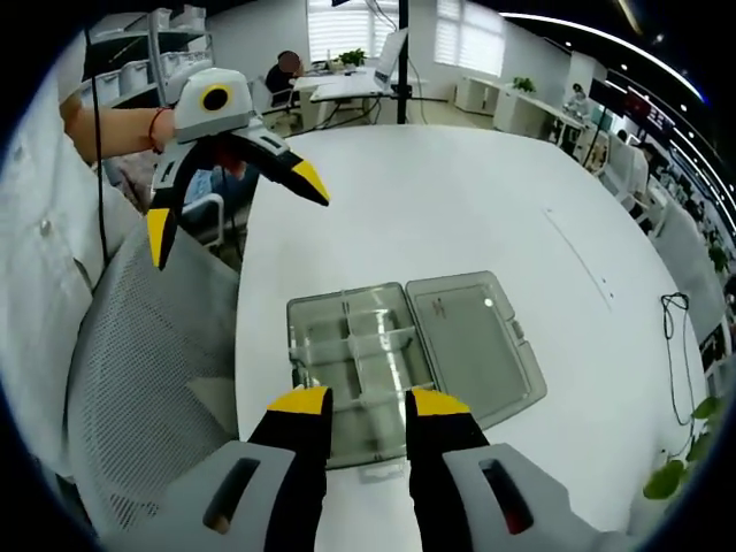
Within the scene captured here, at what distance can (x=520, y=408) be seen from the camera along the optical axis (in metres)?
0.172

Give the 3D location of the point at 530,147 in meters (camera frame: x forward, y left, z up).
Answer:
(0.646, -0.595, 0.492)

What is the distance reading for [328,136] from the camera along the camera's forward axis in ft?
1.959

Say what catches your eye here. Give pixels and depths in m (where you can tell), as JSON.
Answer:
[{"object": "tray", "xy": [351, 351], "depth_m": 0.229}, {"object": "grey mesh chair", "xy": [150, 380]}]

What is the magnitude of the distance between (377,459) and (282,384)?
0.404ft

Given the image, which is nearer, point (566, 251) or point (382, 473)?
point (382, 473)

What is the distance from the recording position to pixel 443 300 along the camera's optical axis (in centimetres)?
24.9

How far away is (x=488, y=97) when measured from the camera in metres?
3.114

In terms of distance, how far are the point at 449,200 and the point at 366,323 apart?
10.90 inches

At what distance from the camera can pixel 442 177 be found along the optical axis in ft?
1.479

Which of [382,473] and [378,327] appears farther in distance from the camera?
[378,327]

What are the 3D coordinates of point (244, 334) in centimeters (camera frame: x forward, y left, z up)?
(25.4, 14.5, -6.1)

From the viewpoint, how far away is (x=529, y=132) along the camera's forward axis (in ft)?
8.731

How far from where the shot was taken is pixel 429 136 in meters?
0.602

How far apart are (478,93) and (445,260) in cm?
476.8

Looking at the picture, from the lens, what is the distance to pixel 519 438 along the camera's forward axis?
0.178m

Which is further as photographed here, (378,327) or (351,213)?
(351,213)

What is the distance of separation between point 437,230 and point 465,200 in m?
0.113
